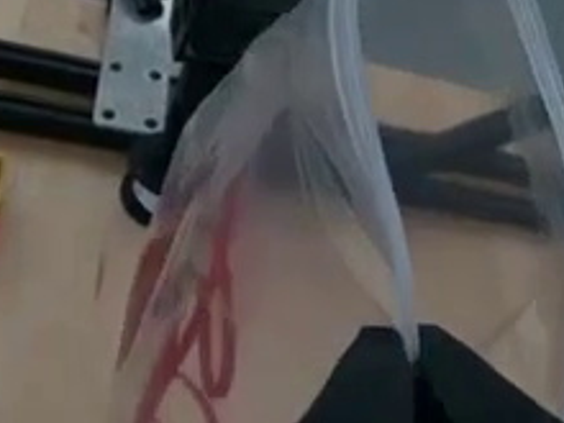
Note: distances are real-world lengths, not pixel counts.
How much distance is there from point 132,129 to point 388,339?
51.2 centimetres

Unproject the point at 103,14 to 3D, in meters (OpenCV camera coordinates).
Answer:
(-0.148, -0.166, 0.709)

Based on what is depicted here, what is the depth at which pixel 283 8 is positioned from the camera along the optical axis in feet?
1.71

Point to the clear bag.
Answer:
(383, 132)

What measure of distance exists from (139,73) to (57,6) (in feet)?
0.39

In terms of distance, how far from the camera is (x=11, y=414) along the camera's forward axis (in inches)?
17.67

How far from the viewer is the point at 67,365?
479mm

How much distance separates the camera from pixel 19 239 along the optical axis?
1.733 ft

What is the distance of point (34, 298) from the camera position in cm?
50.2

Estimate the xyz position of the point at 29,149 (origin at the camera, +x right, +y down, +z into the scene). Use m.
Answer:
(-0.172, -0.042, 0.581)

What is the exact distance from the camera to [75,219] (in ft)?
1.81

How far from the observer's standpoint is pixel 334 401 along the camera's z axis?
0.08 metres

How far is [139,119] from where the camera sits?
1.973ft
